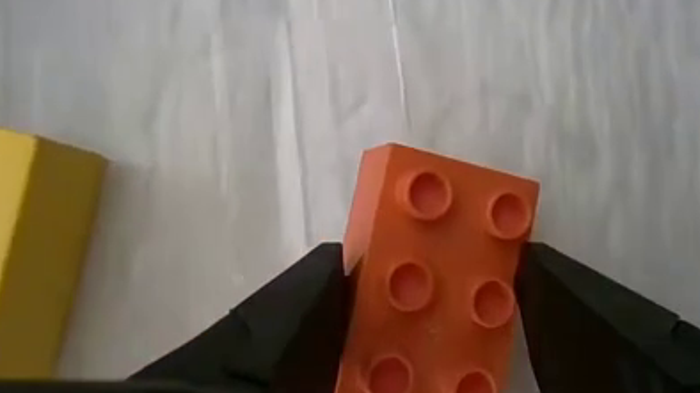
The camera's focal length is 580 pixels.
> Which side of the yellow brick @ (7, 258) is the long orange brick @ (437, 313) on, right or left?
right
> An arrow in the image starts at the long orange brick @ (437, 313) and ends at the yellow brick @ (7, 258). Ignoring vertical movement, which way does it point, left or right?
left
